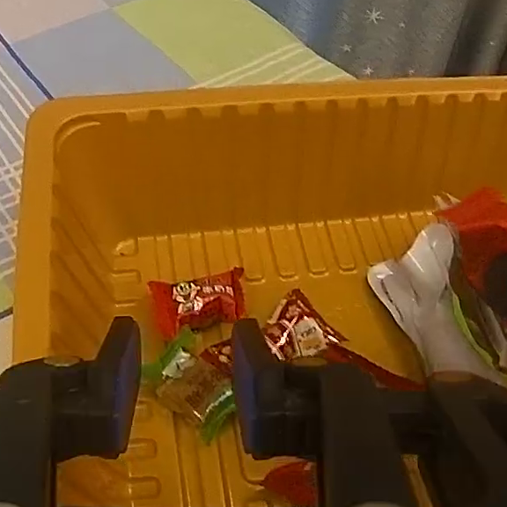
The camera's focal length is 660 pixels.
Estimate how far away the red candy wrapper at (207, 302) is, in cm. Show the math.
True size ≈ 3.7 cm
Edges: (153, 311), (243, 297)
Apparent size = √((243 - 153)² + (311 - 297)²) = 91 px
Depth = focal length × true size / apparent size = 660 × 3.7 / 91 = 26.8 cm
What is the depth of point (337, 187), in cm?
30.6
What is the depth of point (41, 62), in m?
0.39
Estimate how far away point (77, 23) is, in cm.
41.9
